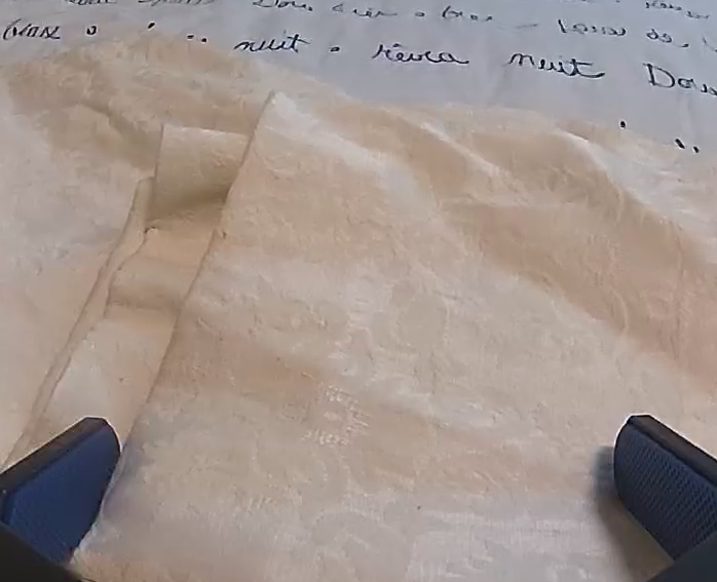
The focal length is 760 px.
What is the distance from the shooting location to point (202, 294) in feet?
0.58

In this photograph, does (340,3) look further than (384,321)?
Yes

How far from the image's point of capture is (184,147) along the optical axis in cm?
20.1

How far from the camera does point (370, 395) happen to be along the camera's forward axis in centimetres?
16.1

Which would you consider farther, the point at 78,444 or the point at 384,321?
the point at 384,321

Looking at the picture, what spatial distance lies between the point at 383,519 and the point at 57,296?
10.3 centimetres

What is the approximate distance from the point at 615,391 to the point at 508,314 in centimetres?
3.2

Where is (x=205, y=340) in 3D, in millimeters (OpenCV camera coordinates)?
(-34, 11, 171)

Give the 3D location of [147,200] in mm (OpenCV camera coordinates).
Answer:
(-59, -25, 209)

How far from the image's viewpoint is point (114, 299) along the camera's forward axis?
186mm

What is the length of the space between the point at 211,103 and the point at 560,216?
12.1cm

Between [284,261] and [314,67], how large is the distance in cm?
15.8

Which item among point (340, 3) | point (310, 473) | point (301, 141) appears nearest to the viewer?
point (310, 473)

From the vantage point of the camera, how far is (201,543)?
13.0 centimetres

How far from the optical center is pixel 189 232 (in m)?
0.20

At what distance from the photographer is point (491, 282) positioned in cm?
18.8

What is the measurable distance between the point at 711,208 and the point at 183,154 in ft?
0.47

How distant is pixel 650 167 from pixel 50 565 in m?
0.19

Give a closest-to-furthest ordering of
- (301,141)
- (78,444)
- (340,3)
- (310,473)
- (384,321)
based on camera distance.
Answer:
(78,444) < (310,473) < (384,321) < (301,141) < (340,3)

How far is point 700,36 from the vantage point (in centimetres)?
38.0

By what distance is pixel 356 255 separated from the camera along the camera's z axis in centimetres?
18.9

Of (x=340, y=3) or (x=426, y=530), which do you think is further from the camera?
(x=340, y=3)

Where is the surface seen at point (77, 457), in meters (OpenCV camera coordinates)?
(-0.048, 0.029, 0.123)
